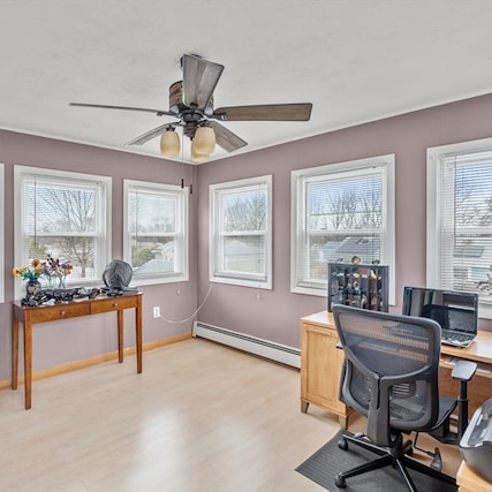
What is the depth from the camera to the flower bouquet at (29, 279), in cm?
313.7
